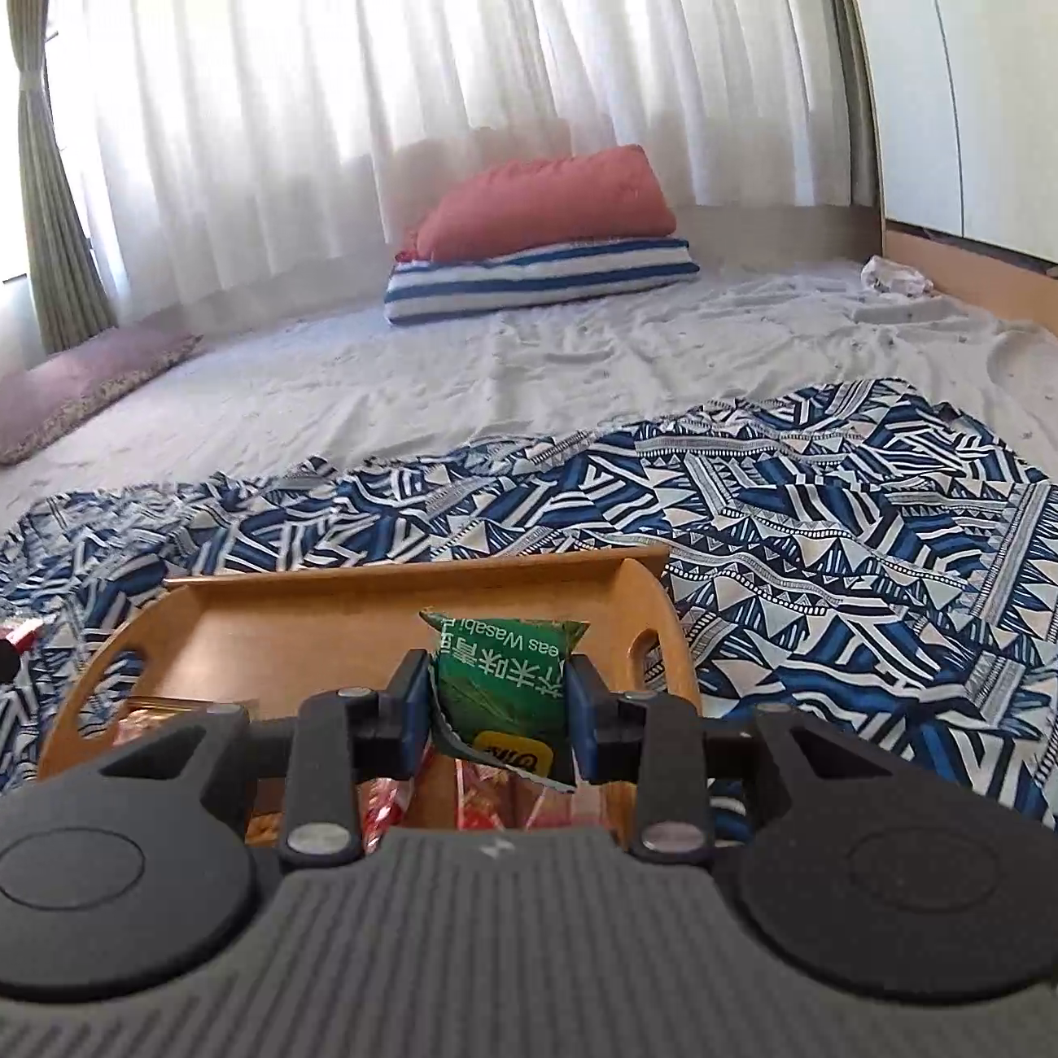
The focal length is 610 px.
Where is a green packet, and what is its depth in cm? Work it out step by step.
Location: (499, 670)
Edges: (494, 766), (504, 619)
Span in pixels = sqrt((504 - 494)^2 + (766 - 619)^2) = 147 px
Physical span ≈ 3.4 cm
Distance = focal length * physical span / span in pixels = 610 * 3.4 / 147 = 14.1 cm
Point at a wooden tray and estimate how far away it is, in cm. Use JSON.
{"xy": [273, 640], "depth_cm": 38.5}
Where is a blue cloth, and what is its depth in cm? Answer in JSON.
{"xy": [874, 567], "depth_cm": 34.0}
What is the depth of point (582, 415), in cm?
64.2
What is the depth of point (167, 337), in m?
1.46
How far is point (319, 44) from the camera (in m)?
1.17
